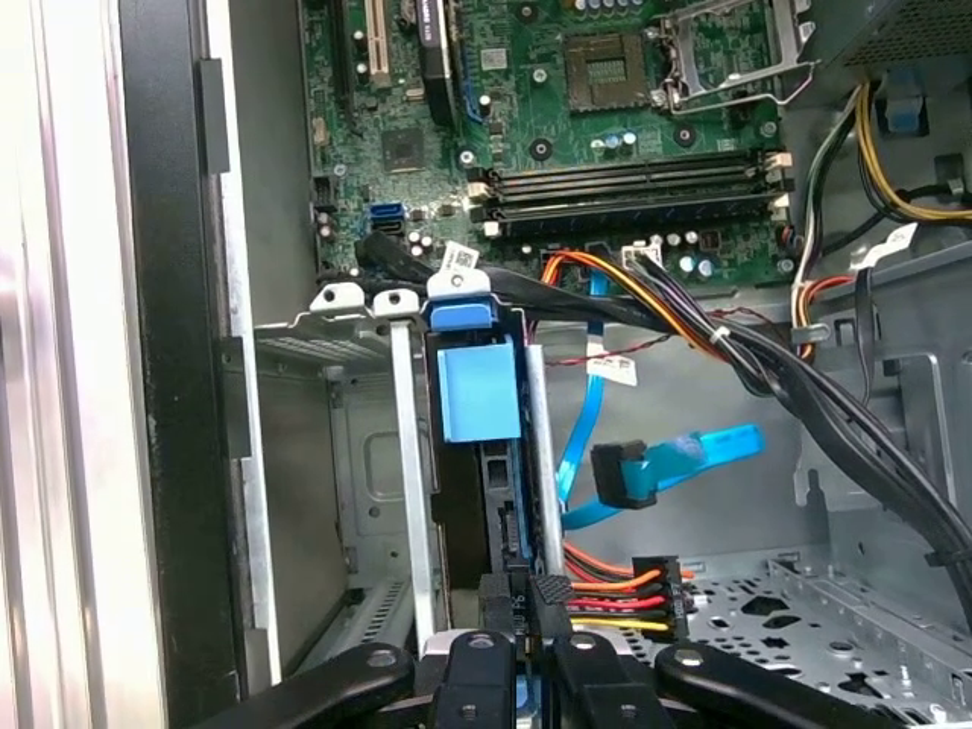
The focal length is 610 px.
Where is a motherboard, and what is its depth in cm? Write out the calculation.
Pixel: (511, 129)
Opposite edges: (312, 143), (779, 143)
Apparent span = 779 − 312 = 467 px
Physical span ≈ 24.2 cm
Distance from the camera = focal length × physical span ÷ apparent span = 610 × 24.2 ÷ 467 = 31.6 cm
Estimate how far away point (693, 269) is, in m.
0.307
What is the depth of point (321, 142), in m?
0.310
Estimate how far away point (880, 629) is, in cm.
22.0
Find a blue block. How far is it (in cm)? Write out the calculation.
Pixel: (477, 375)
Opposite edges: (474, 346), (483, 441)
Apparent span = √((483 − 474)² + (441 − 346)²) = 95 px
Physical span ≈ 2.6 cm
Distance from the camera = focal length × physical span ÷ apparent span = 610 × 2.6 ÷ 95 = 16.7 cm
